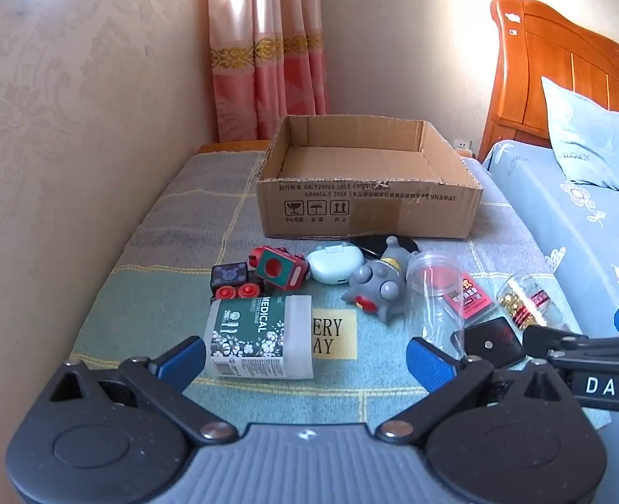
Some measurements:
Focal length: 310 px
Query: Looking at this photo, what's the depth of the point at (497, 377)?
Result: Roughly 3.1 inches
Query: Range to the point at (373, 372)?
Result: Roughly 9.2 inches
Query: i need the depth for the point at (162, 337)
Result: Roughly 10.1 inches
Query: Distance of the point at (200, 350) from the lens?
Result: Roughly 4.7 inches
